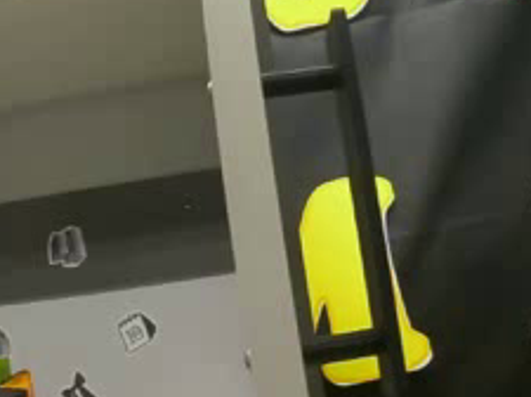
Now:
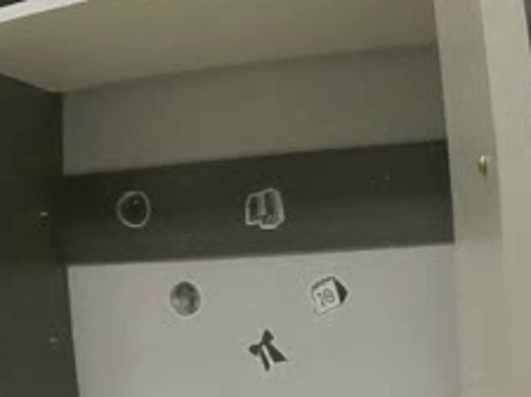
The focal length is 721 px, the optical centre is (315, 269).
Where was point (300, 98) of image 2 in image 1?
[97, 131]
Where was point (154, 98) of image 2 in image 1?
out of view
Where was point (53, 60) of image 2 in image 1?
out of view
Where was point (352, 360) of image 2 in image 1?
out of view
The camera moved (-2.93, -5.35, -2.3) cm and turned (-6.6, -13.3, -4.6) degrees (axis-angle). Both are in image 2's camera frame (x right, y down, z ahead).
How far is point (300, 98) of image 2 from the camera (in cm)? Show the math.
In image 1: (97, 131)
Lens distortion: too large to triangulate
Depth ≈ 76.4 cm
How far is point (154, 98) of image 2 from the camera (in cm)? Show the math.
In image 1: out of view, so can't triangulate
Depth ≈ 80.4 cm
